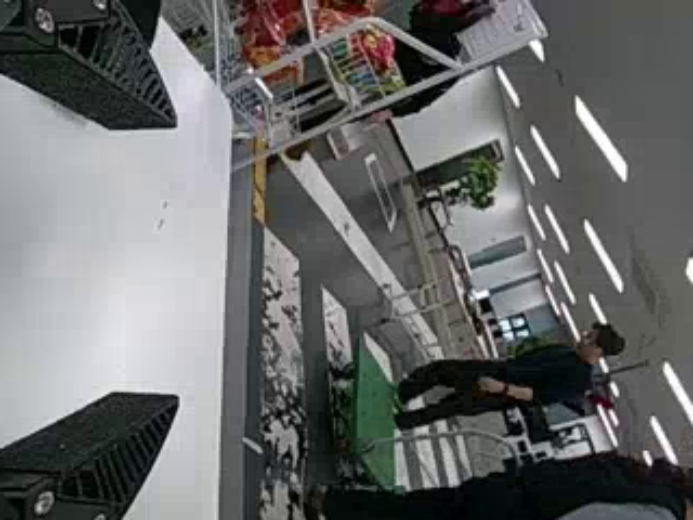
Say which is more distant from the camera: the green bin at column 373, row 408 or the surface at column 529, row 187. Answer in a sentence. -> Of the two, the green bin at column 373, row 408 and the surface at column 529, row 187, the farther is the surface at column 529, row 187.
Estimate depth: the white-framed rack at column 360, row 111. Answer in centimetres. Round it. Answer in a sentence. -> The distance between the lens and the white-framed rack at column 360, row 111 is 131 cm.
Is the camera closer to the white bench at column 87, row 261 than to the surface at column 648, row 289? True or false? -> true
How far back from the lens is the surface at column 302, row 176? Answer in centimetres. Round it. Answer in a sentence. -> The surface at column 302, row 176 appears at a camera distance of 368 cm.
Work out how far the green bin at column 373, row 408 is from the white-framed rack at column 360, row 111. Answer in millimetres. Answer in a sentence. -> The vector from the green bin at column 373, row 408 to the white-framed rack at column 360, row 111 has a length of 2018 mm.
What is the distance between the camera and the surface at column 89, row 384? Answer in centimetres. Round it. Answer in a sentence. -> In camera coordinates, the surface at column 89, row 384 has a depth of 44 cm.
